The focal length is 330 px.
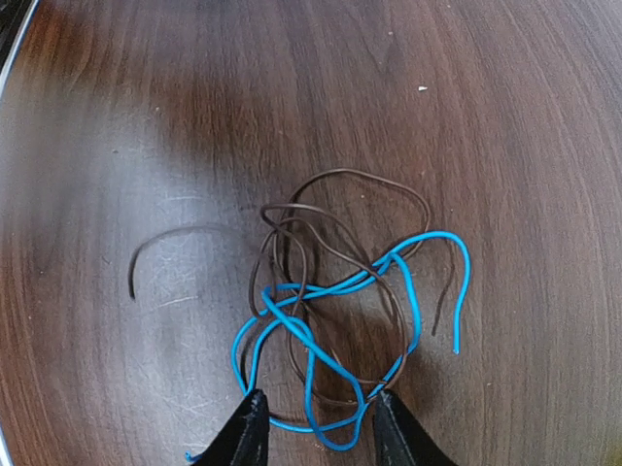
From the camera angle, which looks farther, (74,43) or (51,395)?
(74,43)

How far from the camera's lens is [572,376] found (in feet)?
0.392

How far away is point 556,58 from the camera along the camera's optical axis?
0.149m

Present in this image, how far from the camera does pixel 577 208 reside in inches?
5.24

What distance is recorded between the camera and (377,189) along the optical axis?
13.7 cm

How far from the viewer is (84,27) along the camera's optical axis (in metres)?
0.163

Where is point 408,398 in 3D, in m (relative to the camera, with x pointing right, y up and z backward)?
(0.039, -0.070, -0.122)

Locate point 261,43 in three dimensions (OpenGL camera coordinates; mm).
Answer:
(-28, 98, -152)

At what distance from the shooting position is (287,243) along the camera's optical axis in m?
0.135

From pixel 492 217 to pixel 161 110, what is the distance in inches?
6.59

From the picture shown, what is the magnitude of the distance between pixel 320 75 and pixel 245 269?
0.097m

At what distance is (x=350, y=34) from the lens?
0.497 ft

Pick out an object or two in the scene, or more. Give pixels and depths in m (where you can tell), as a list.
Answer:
- counter (506, 116): 0.142 m
- blue wire (413, 291)
- brown wire (343, 171)

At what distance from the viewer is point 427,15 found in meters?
0.154

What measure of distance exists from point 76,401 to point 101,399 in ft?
0.064

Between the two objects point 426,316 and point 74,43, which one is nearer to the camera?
point 426,316

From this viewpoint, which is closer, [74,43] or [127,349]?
[127,349]

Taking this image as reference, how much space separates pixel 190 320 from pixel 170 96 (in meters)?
0.111
